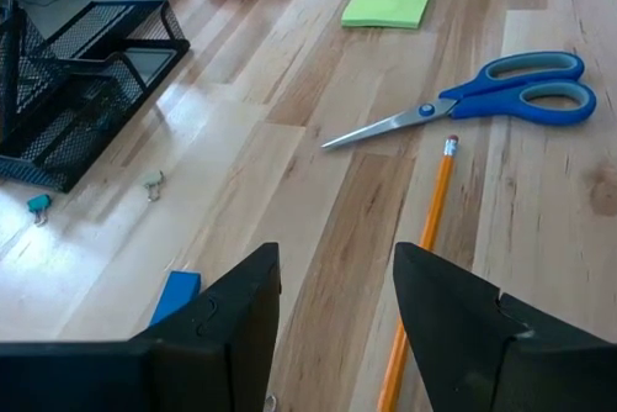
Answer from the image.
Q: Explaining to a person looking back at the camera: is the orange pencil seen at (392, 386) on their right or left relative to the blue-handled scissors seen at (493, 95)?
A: Right.
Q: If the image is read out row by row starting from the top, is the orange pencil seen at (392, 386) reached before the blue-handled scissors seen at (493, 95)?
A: No.
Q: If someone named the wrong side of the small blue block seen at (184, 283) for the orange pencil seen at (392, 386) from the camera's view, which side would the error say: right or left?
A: Left.
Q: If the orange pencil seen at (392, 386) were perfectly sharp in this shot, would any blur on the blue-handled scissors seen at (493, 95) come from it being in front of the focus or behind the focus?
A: Behind the focus.
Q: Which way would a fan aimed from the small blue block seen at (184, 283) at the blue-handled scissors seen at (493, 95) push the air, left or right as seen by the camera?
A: Right.
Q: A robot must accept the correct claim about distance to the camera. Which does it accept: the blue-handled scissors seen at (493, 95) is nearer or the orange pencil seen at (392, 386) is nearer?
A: The orange pencil is nearer.
